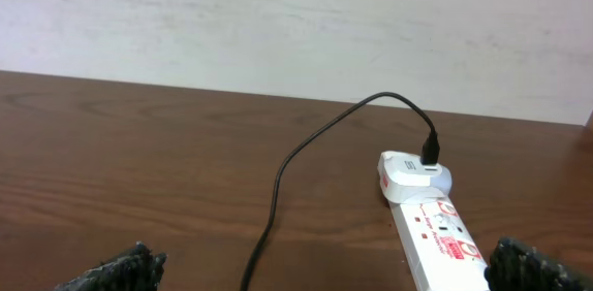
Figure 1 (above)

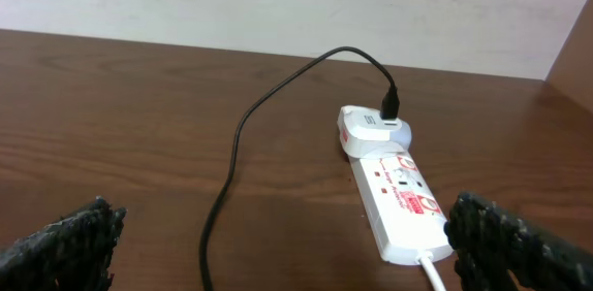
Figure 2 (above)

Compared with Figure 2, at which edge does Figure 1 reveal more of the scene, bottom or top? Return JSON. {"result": "top"}
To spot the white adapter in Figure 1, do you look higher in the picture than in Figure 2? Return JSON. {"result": "no"}
